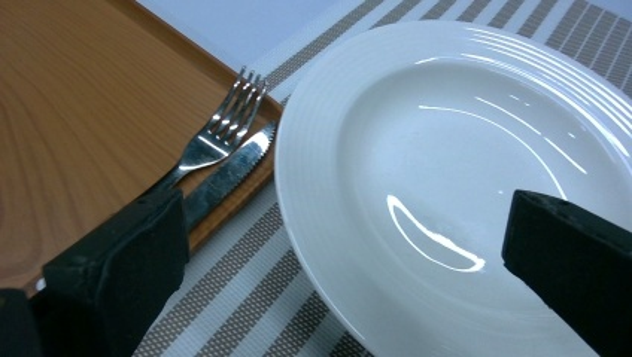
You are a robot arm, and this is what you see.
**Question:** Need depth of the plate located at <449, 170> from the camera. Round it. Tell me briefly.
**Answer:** The plate located at <449, 170> sits 19 cm from the camera.

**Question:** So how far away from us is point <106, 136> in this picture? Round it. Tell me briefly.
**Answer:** Point <106, 136> appears at a camera distance of 18 cm.

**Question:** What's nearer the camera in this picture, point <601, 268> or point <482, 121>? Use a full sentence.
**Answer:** Comparing point <601, 268> with point <482, 121>, the nearer to the camera is point <601, 268>.

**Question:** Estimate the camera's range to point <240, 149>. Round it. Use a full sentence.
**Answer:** In this image, the depth of point <240, 149> is roughly 18 cm.

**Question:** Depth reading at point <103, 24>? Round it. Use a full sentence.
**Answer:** The distance from the camera to point <103, 24> comes out to 22 cm.

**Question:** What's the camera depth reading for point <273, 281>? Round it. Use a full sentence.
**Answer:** The estimated depth of point <273, 281> from the camera is 16 cm.

